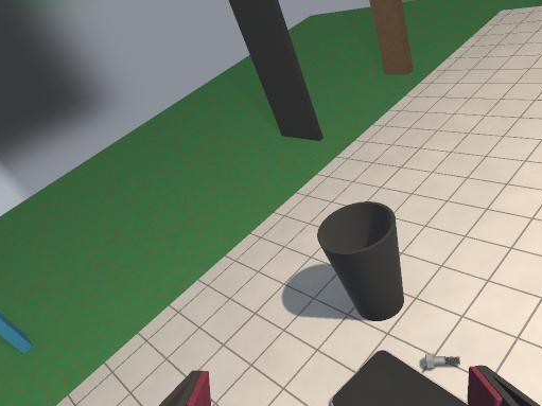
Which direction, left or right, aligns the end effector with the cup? From the hand's current position, the cup is to the right.
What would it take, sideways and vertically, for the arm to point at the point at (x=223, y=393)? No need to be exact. Pointing the fingers straight at the point at (x=223, y=393) calls for a shift of 96 mm to the left and 163 mm down.
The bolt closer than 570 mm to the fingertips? Yep.
